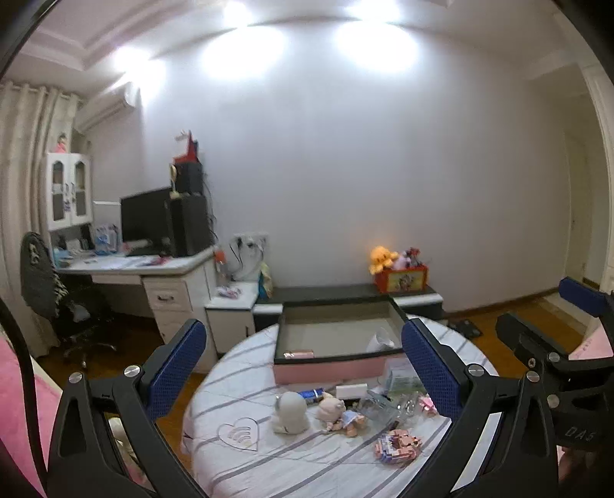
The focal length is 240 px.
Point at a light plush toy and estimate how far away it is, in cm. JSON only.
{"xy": [382, 258], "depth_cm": 138.1}
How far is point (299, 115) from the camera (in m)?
1.36
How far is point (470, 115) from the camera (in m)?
1.27
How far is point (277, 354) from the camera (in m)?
0.39
